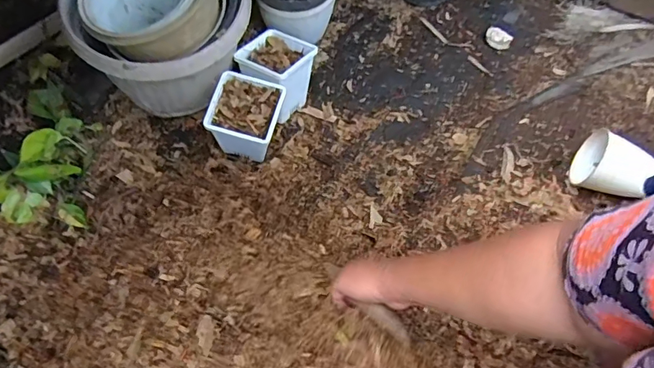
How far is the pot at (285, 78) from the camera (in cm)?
83.6
